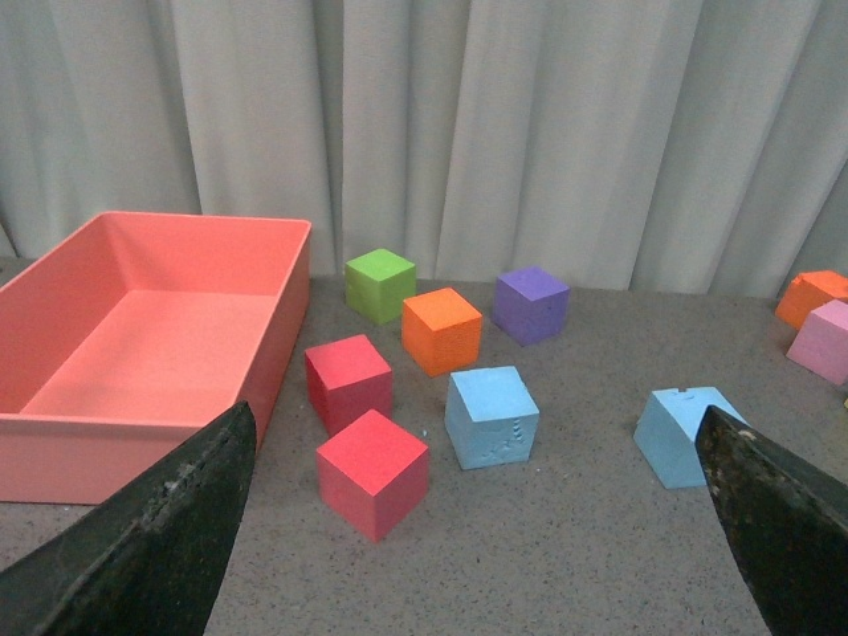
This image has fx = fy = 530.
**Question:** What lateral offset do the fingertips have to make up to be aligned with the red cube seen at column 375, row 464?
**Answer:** 1.7 in to the left

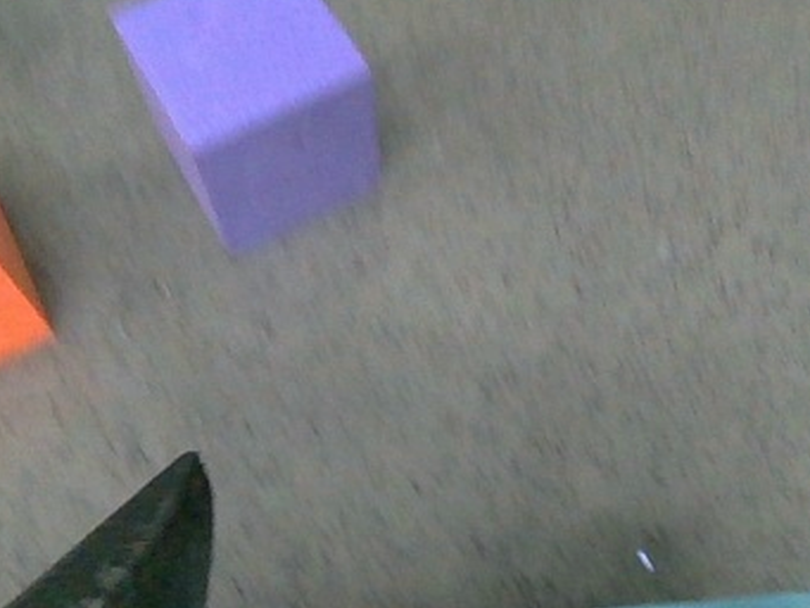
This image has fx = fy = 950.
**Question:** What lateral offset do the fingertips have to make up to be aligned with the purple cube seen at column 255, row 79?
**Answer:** 2.5 in to the left

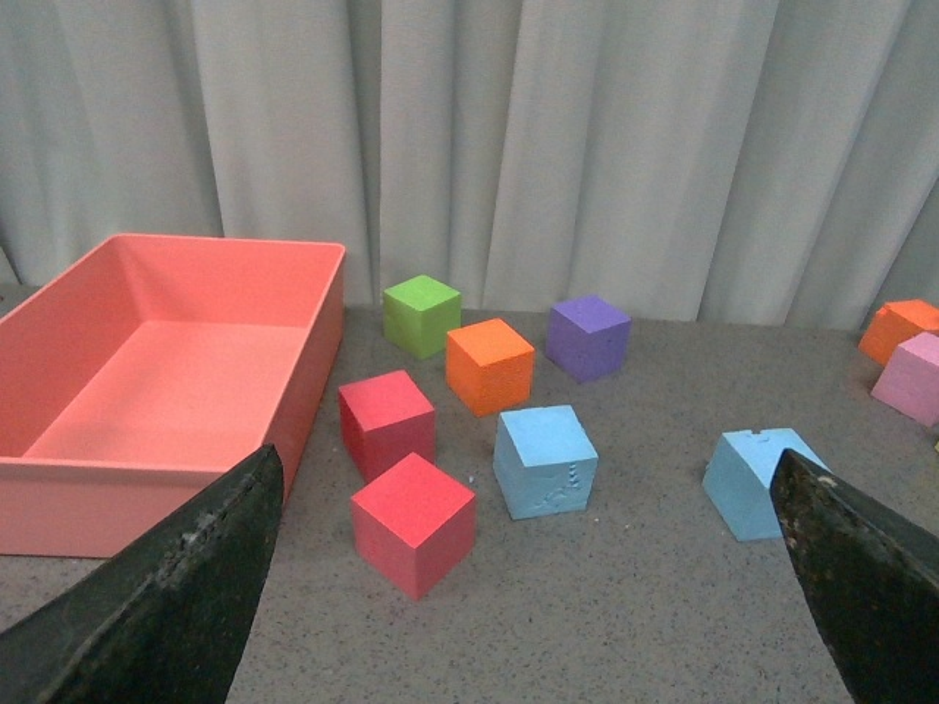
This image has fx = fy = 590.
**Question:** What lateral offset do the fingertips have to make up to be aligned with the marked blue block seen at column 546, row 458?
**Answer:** 1.8 in to the right

